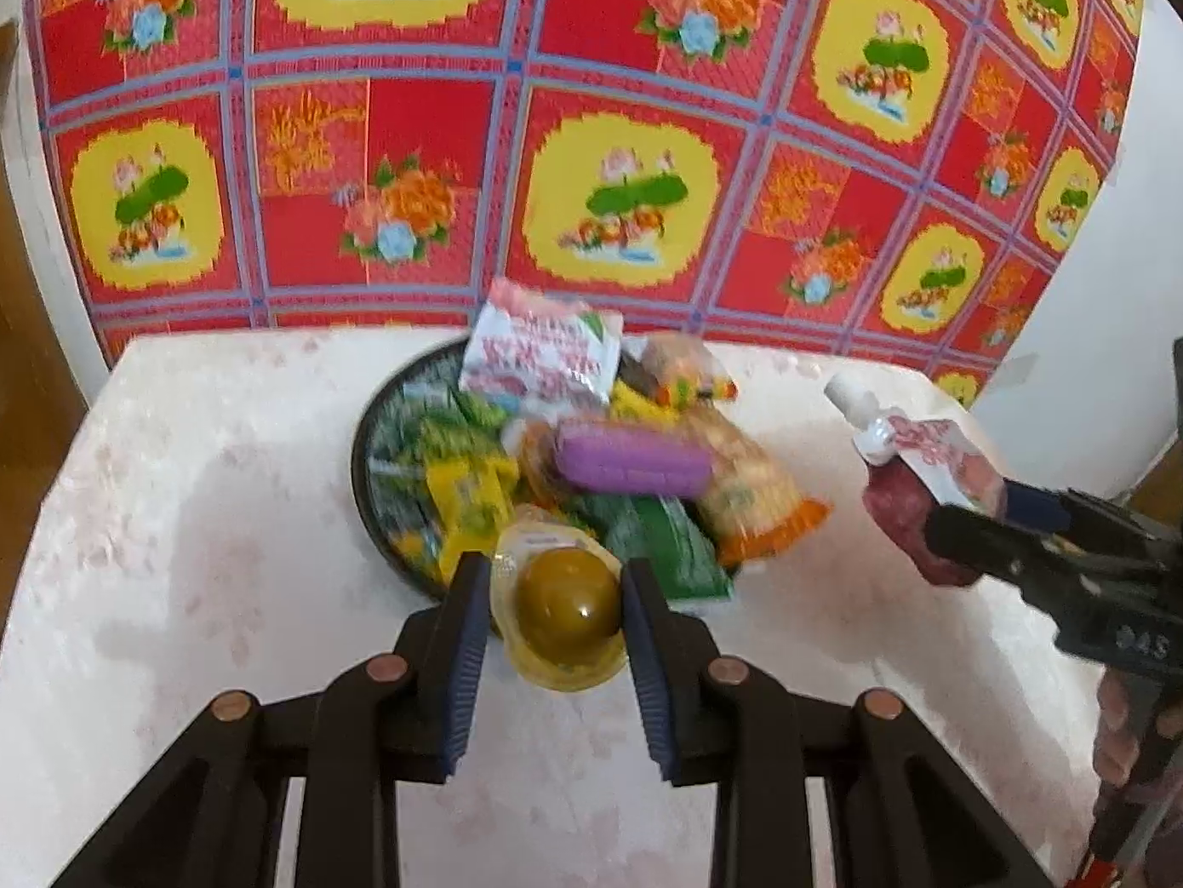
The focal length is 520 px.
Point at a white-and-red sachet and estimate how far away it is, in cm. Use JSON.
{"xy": [543, 353], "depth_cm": 23.6}
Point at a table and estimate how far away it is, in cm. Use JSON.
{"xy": [164, 553], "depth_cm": 16.9}
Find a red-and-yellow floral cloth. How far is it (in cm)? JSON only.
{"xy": [573, 111], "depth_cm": 23.8}
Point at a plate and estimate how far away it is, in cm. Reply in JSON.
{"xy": [364, 451], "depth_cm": 20.5}
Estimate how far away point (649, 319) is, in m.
0.346
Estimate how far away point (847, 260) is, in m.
0.327
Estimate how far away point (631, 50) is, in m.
0.215
